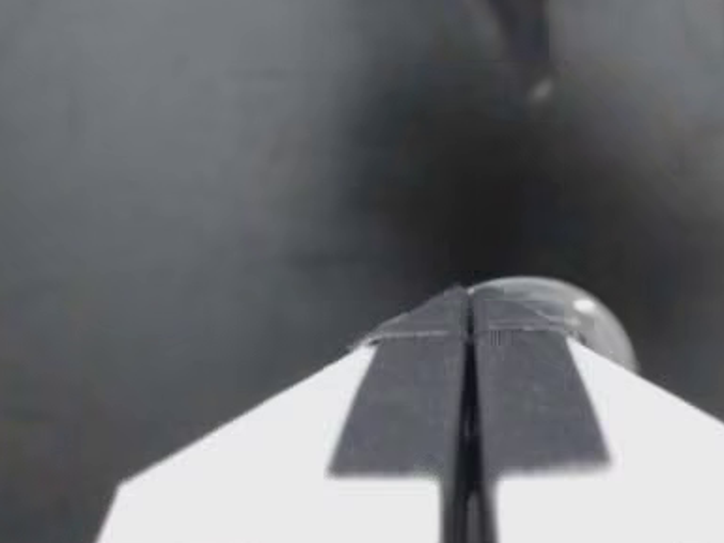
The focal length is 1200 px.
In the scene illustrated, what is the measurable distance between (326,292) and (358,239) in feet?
0.06

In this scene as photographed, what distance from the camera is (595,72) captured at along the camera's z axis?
0.32 m

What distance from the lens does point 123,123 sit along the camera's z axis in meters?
0.32

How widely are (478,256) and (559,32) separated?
0.257ft

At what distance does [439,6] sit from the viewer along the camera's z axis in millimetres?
339

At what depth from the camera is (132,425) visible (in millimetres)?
274

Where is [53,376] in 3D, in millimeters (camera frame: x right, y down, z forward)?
(-70, 24, 281)

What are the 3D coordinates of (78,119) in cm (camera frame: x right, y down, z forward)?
(-7.4, -4.0, 32.2)

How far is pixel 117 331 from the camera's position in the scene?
0.941ft

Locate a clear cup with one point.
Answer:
(580,320)

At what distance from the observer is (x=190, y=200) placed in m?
0.31

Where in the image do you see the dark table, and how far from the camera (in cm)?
[126, 102], 32.4 cm

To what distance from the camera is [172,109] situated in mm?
322

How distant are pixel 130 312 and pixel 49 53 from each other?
0.289 feet

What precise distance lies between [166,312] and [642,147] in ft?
0.42

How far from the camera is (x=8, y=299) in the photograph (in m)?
0.29

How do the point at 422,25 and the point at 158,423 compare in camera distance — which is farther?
the point at 422,25
